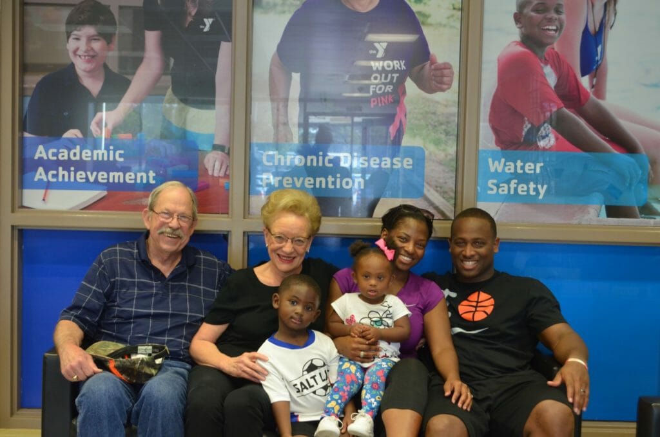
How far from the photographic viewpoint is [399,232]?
2.67 metres

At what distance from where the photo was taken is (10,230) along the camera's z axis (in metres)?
3.13

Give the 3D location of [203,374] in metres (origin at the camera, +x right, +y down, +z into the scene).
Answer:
(-0.53, 0.66, 2.45)

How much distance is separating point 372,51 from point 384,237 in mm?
1073

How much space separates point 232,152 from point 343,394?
4.73ft

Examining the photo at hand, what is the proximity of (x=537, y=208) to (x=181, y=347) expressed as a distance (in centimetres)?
201

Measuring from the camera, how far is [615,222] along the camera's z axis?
3205 mm

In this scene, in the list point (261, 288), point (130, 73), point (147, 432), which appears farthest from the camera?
point (130, 73)

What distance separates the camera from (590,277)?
323 centimetres

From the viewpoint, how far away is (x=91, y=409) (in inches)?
87.7

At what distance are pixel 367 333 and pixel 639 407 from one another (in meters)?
1.05

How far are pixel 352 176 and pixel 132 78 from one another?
1.31 meters

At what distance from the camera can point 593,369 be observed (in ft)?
10.7

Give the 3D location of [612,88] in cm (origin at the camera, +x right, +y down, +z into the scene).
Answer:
(155, -71, 319)

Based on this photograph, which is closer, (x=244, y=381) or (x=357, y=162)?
(x=244, y=381)

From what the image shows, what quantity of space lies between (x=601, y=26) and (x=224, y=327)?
255 centimetres

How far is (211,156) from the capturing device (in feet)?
10.4

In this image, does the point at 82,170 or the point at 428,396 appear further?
the point at 82,170

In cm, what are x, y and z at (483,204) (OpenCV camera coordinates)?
(84, -8, 320)

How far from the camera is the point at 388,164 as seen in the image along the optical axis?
10.5 feet

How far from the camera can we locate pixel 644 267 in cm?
324

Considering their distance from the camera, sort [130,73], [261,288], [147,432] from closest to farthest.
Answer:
[147,432]
[261,288]
[130,73]

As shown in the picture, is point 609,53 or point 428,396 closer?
point 428,396
